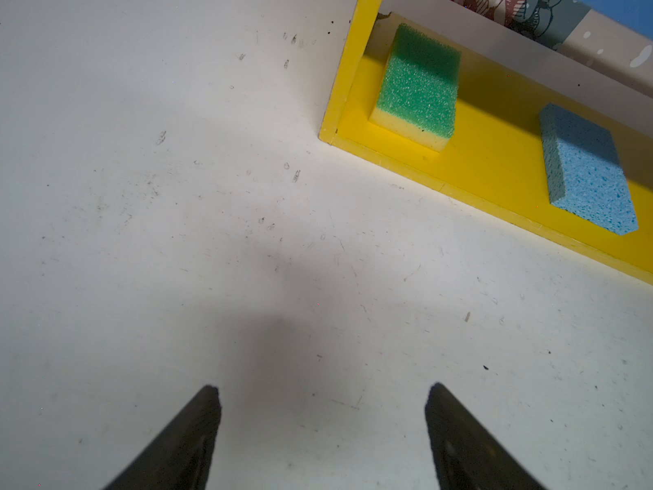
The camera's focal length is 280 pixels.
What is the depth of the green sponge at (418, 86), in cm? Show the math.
Real size: about 6.7 cm
Endpoints: (383, 76), (457, 97)
Apparent size = sqrt((457 - 383)^2 + (97 - 76)^2) = 77 px
Depth = focal length * real size / apparent size = 280 * 6.7 / 77 = 24.4 cm
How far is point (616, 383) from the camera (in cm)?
20.4
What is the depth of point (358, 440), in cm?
15.3
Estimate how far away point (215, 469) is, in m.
0.13
